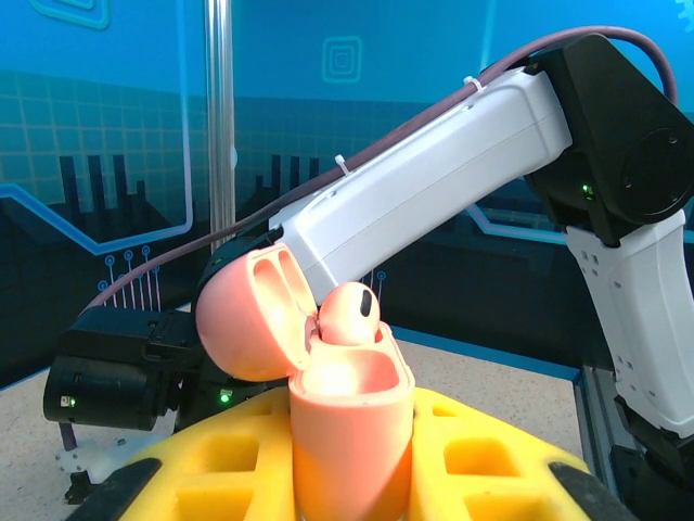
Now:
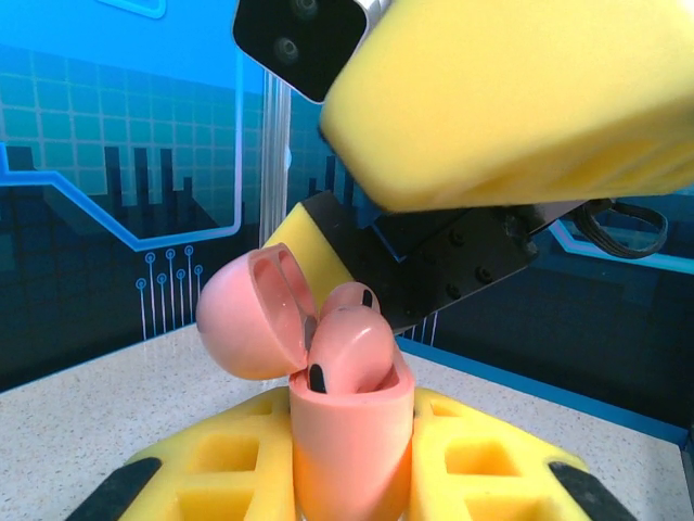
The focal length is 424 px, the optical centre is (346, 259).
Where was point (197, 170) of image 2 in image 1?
[149, 174]
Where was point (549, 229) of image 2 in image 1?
[469, 214]
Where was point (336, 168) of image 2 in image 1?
[282, 166]
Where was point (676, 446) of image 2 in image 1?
[570, 382]
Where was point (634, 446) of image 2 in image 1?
[540, 385]
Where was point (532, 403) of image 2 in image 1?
[463, 361]
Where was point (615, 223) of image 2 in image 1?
[521, 207]
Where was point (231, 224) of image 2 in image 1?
[183, 222]
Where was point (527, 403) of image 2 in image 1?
[459, 361]
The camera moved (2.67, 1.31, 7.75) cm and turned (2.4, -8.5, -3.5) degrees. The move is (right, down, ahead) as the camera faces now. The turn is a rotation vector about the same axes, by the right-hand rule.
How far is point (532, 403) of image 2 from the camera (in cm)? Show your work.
Match in image 1: (463, 361)
Lens distortion: small
With the camera's turn undone = (463, 361) rotated by (-2.4, 8.5, 3.5) degrees = (528, 396)
Shift in y = 396 − 403 = -7 px, too small to triangulate
Depth ≈ 57.0 cm
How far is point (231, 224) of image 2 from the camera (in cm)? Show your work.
Match in image 1: (183, 222)
Lens distortion: small
With the camera's turn undone = (183, 222) rotated by (-2.4, 8.5, 3.5) degrees = (254, 234)
Shift in x = 254 − 231 = 23 px
Pixels from centre = 254 − 346 = -92 px
Depth = (focal length × move right − pixels from centre × move ahead) / shift = (424 × 2.67 − (-92) × 7.75) / 23 = (1132.08 − (-713)) / 23 = 1845.08 / 23 = 80.2 cm
